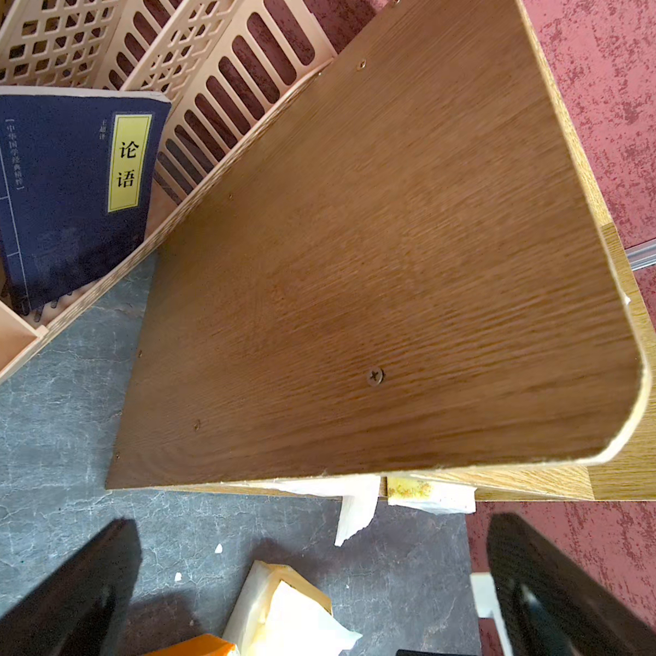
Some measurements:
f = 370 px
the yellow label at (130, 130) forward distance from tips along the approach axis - 26.9 cm
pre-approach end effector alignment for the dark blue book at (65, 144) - left by 18.0 cm and up by 7.7 cm
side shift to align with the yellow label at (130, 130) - left by 14.8 cm
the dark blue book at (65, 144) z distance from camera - 26.6 cm
